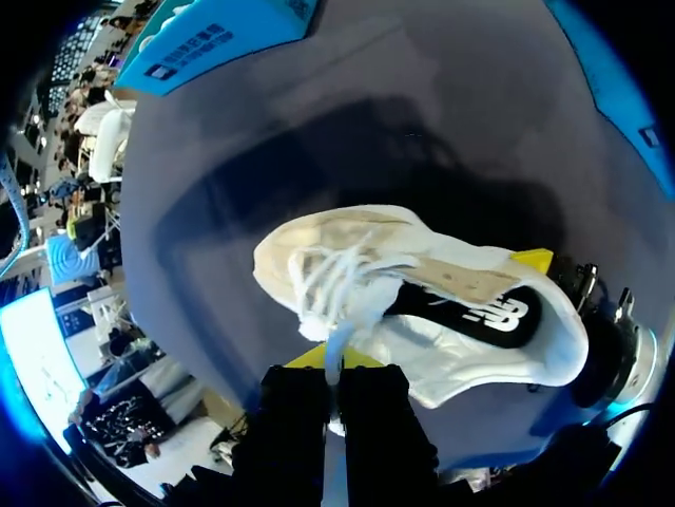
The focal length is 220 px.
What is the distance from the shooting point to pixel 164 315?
0.388m

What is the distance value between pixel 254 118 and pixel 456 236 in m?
0.262

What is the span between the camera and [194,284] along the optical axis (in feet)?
1.035

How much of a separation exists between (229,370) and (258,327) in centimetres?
14.9

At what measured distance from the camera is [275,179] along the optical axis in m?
0.229

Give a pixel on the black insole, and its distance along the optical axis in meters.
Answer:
(480, 313), 0.154 meters

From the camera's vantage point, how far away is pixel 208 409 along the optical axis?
200.4cm

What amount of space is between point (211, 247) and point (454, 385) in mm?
322

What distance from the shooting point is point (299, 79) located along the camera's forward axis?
19.5cm

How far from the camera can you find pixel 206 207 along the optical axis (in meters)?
0.273

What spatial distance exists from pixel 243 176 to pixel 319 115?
0.116m

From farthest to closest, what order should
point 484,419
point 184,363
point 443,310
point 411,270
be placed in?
point 184,363
point 484,419
point 443,310
point 411,270

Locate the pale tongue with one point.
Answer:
(335, 350)

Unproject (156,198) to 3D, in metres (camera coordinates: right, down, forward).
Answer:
(-0.350, -0.118, 0.319)

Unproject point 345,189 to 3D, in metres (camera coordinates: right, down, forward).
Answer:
(0.009, -0.067, 0.208)

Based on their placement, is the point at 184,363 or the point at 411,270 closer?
the point at 411,270

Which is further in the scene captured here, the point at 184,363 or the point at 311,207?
the point at 184,363

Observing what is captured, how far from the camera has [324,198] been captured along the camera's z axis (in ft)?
0.712

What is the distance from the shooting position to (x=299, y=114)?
205 millimetres
